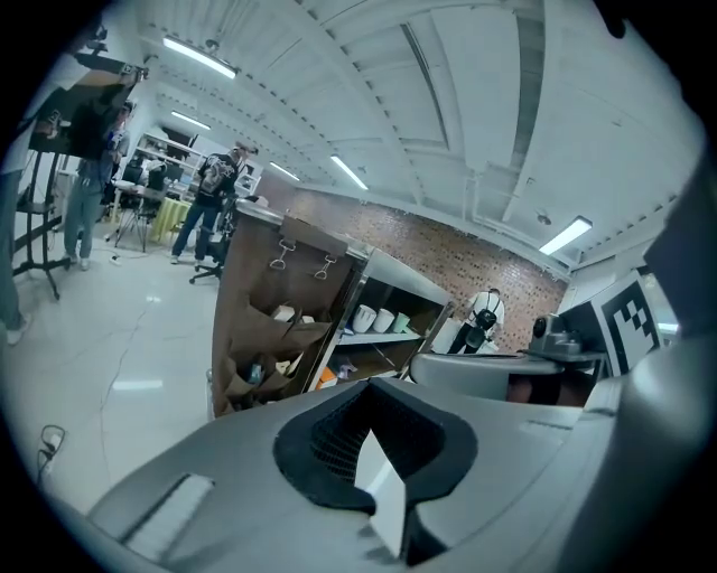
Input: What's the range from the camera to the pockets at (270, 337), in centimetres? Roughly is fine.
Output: roughly 35 cm
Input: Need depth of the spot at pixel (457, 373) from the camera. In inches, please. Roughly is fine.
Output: roughly 4 in
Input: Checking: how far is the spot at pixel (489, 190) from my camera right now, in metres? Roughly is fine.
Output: roughly 1.92 m
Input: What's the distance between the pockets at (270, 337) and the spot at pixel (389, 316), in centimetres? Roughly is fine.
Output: roughly 49 cm
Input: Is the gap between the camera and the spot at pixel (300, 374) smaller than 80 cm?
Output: yes
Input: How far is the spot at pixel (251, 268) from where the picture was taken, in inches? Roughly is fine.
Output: roughly 12 in
